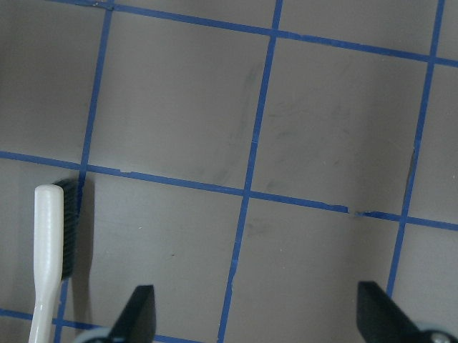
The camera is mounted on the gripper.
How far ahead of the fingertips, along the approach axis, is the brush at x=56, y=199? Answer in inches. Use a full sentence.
Counting only the direction the gripper points, the brush is ahead of the jaw tips by 10.9 in.
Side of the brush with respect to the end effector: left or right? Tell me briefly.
Measured against the claw, the brush lies left.
